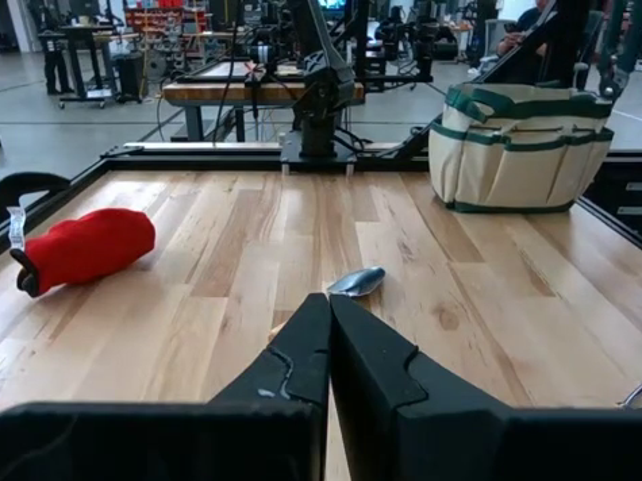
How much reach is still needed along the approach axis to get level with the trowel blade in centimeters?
28.0 centimetres
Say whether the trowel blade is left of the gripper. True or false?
false
